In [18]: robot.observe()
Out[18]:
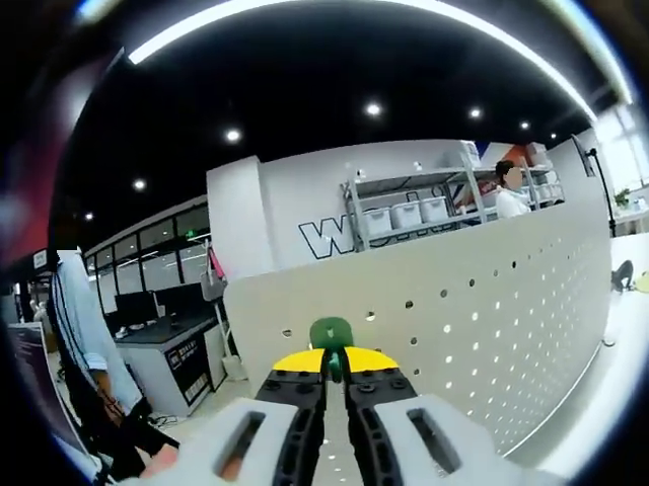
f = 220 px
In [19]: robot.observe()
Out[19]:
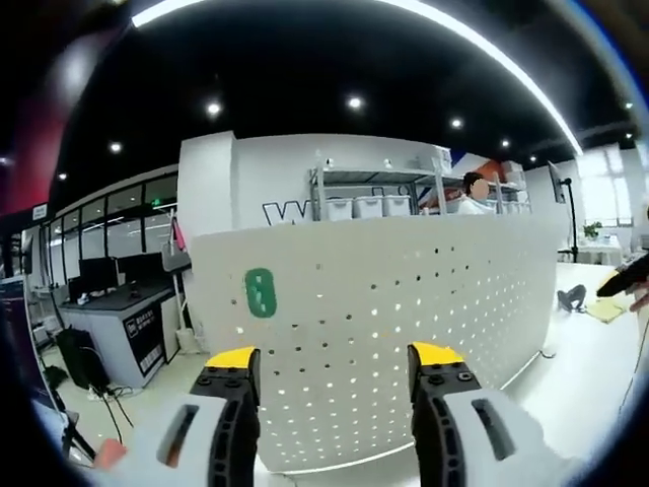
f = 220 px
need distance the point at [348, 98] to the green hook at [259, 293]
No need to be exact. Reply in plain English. My estimate is 9 feet.
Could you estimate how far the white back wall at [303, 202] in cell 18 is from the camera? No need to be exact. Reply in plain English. Around 9 feet.
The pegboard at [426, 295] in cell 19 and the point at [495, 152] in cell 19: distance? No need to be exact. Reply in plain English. Best guess: 17 feet.
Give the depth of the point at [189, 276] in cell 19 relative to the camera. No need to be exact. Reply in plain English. Close to 7 feet.
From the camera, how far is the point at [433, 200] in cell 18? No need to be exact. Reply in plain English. Roughly 7 feet.
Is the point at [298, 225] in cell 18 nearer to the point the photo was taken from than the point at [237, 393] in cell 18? No.
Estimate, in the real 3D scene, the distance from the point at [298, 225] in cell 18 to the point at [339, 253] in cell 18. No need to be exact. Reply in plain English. 2 feet
